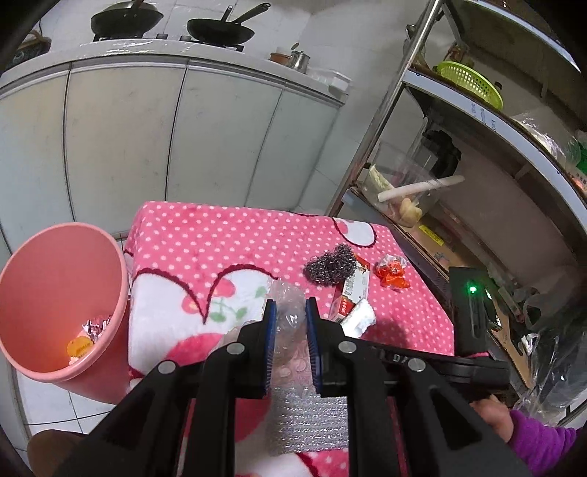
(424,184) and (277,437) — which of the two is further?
(424,184)

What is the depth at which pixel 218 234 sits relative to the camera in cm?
31.3

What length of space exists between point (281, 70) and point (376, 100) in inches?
18.15

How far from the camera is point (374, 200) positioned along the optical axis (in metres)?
0.56

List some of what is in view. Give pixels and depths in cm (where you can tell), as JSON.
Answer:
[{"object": "desk", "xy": [219, 234], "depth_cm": 31.4}, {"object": "pink bin", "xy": [55, 292]}, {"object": "crumpled clear plastic wrap", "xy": [285, 312]}]

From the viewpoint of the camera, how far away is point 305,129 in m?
0.95

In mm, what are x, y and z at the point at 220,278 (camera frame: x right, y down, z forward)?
(-85, 36, 261)

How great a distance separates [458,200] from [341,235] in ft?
2.05

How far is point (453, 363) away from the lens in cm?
11.8

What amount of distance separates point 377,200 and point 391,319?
34.9cm

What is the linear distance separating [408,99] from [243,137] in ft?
2.34

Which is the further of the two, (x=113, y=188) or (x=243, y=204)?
(x=243, y=204)

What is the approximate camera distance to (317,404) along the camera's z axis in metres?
0.18

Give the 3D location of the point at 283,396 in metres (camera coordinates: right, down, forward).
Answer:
(-0.008, 0.140, 0.182)

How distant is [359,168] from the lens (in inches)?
22.59

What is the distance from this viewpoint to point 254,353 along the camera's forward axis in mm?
78

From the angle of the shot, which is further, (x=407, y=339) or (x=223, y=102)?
(x=223, y=102)

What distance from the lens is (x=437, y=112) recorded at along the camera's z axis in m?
0.61
